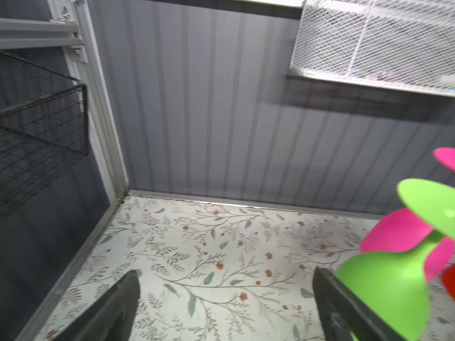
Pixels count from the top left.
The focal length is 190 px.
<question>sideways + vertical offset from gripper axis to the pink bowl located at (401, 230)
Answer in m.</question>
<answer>It's 0.230 meters right and 0.088 meters down.</answer>
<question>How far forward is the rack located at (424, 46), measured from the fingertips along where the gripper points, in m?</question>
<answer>0.289 meters.</answer>
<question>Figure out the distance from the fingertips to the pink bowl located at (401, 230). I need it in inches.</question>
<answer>Close to 10.9 inches.</answer>
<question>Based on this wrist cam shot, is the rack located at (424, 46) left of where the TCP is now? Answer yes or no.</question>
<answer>No.</answer>
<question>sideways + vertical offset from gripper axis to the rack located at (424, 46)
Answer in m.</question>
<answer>Go 0.319 meters right and 0.117 meters up.</answer>
